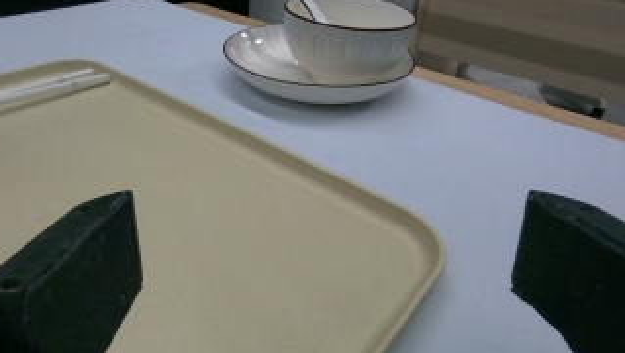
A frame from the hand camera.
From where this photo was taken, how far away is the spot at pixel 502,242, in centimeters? 24.6 cm.
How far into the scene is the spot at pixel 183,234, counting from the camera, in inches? 8.8 in.
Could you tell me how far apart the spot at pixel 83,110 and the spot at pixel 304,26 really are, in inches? 7.3 in.
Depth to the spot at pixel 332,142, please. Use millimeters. 323 mm.
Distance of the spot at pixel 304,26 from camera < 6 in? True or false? False.
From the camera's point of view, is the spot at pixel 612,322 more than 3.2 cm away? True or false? True.
